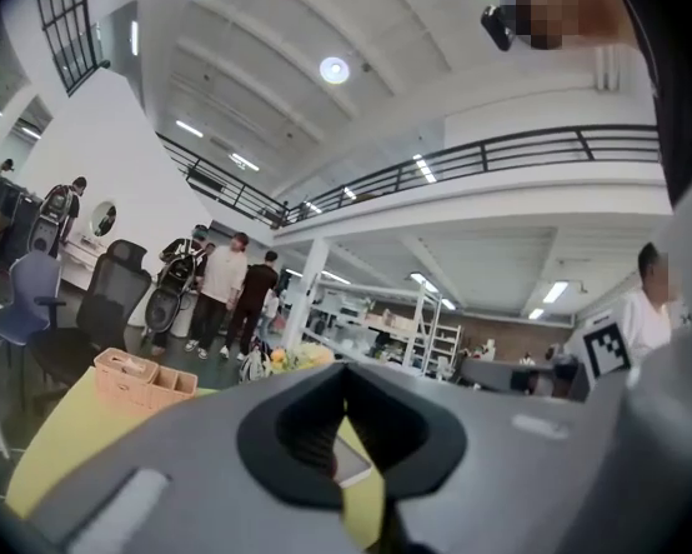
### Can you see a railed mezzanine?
Yep.

